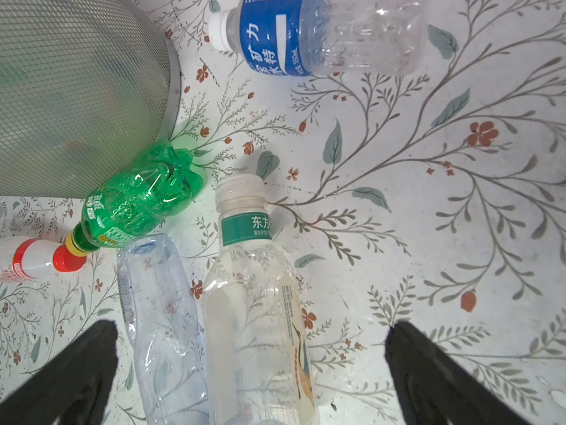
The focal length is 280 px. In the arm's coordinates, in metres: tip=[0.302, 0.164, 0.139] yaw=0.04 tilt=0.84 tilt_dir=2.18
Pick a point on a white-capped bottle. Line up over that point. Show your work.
White-capped bottle: pixel (258, 372)
Where the gripper would land: (348, 290)
Offset right in the picture ≈ -0.041 m
Offset up in the picture ≈ -0.039 m
Picture right, in the arm's axes = (cos(yaw), sin(yaw)) = (cos(0.04), sin(0.04)) = (0.999, 0.040)
Picture up, in the arm's axes = (-sin(yaw), cos(yaw)) = (-0.040, 0.999)
Move = offset right · picture right + offset up · picture up = -0.041 · (0.999, 0.040) + (-0.039) · (-0.040, 0.999) = (-0.039, -0.041) m
Goal = tip + move = (0.302, 0.164) + (-0.039, -0.041) = (0.263, 0.123) m
Length of the move = √((-0.039)² + (-0.041)²) = 0.057 m
Lined up already (within 0.02 m)? 0.057 ≥ 0.02, so no
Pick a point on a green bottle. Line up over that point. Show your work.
Green bottle: pixel (153, 190)
Where the gripper would land: (348, 290)
Offset right in the picture ≈ -0.146 m
Offset up in the picture ≈ 0.072 m
Picture right, in the arm's axes = (cos(yaw), sin(yaw)) = (cos(0.04), sin(0.04)) = (0.999, 0.040)
Picture up, in the arm's axes = (-sin(yaw), cos(yaw)) = (-0.040, 0.999)
Move = offset right · picture right + offset up · picture up = -0.146 · (0.999, 0.040) + 0.072 · (-0.040, 0.999) = (-0.149, 0.066) m
Goal = tip + move = (0.302, 0.164) + (-0.149, 0.066) = (0.153, 0.230) m
Length of the move = √((-0.149)² + 0.066²) = 0.163 m
Lined up already (within 0.02 m)? 0.163 ≥ 0.02, so no
